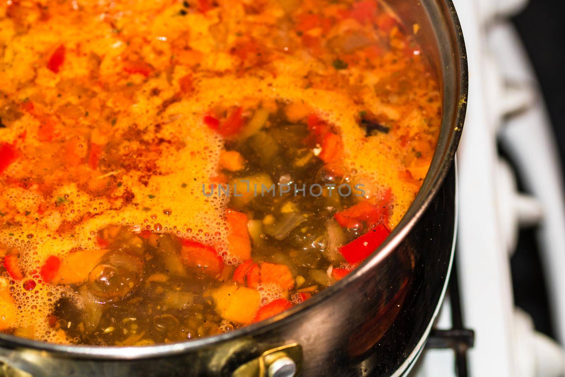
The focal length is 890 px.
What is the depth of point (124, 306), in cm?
32.2
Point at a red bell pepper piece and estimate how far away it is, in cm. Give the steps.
Position in the image: (364, 244)
Edges: (344, 258), (387, 229)
Size in the image = √((387 - 344)² + (258 - 229)²) = 52 px
Physical size ≈ 1.9 cm
Depth = focal length × physical size / size in the image = 890 × 1.9 / 52 = 32.5 cm
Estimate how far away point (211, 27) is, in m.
0.404
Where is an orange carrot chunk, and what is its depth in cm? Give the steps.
Position in the image: (238, 235)
Edges: (234, 211), (243, 260)
Size in the image = √((243 - 234)² + (260 - 211)²) = 50 px
Physical size ≈ 1.9 cm
Depth = focal length × physical size / size in the image = 890 × 1.9 / 50 = 33.8 cm
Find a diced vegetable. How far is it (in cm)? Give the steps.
Position in the image: (77, 266)
Edges: (52, 282), (107, 249)
Size in the image = √((107 - 52)² + (282 - 249)²) = 64 px
Physical size ≈ 2.4 cm
Depth = focal length × physical size / size in the image = 890 × 2.4 / 64 = 33.4 cm
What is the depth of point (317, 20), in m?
0.409
